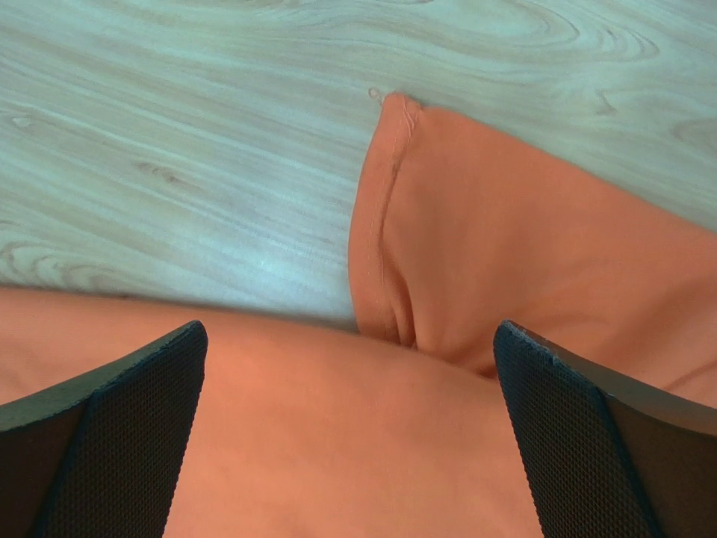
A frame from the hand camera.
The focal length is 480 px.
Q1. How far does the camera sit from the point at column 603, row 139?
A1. about 7.9 inches

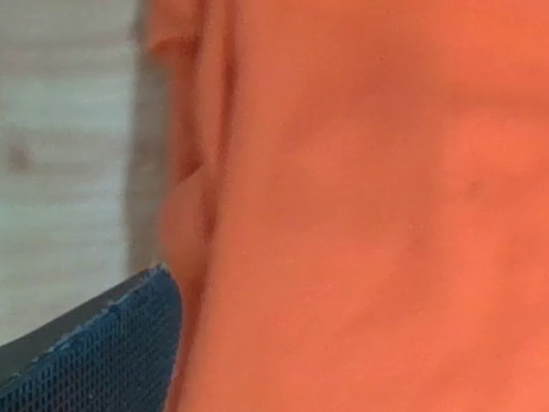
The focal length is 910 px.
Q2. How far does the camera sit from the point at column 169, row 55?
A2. about 11.9 inches

